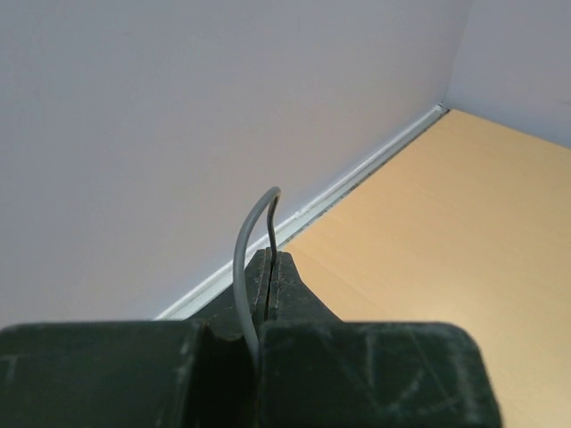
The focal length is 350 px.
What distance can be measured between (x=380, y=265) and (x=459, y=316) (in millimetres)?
137

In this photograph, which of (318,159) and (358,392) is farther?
(318,159)

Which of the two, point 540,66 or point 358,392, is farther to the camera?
point 540,66

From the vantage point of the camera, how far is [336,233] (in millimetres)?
628

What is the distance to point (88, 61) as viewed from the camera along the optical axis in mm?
295

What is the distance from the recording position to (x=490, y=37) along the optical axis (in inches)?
30.14

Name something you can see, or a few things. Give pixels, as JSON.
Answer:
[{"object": "thin grey wire", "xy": [251, 218]}]

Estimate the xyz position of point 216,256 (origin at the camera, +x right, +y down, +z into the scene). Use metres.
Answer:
(-0.116, 0.060, 0.565)

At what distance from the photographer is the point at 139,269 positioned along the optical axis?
0.460m

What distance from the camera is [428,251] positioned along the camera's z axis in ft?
1.928

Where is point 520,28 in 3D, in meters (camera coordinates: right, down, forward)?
(0.484, -0.397, 0.719)

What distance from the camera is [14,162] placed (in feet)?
0.965

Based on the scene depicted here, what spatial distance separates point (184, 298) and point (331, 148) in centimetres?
36.7

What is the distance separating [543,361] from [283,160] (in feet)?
1.502

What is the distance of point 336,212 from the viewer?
664mm

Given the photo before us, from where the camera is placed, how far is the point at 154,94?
0.352 m

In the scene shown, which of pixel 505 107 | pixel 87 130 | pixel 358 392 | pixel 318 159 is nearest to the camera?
pixel 358 392

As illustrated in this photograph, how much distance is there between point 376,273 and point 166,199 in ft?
1.121
